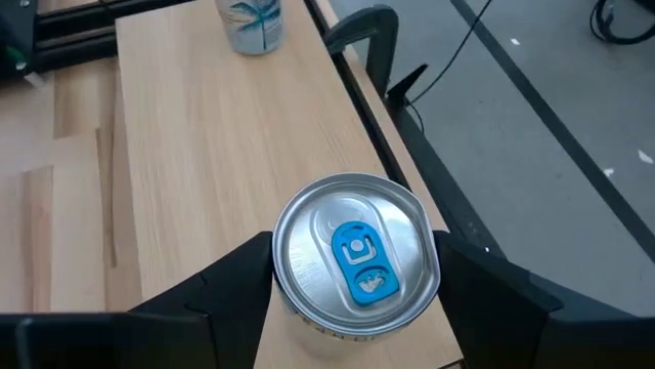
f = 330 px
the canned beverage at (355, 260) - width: 0.05 meters
